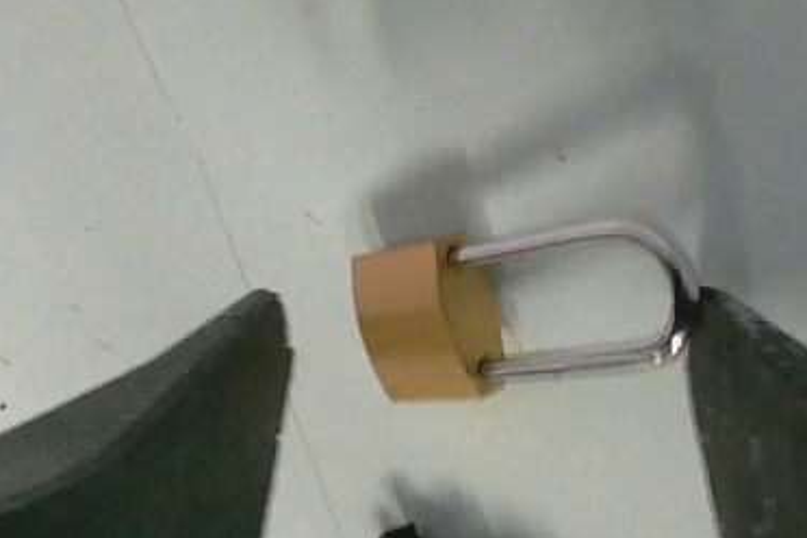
Input: How far should the jaws open to grab the brass padlock, in cm?
Output: 2.7 cm
Input: Find the distance between the brass padlock and the camera. Report lengths in cm.
Output: 16.9 cm
Input: how big is the brass padlock lengthwise
Report lengths in cm.
Output: 6.2 cm
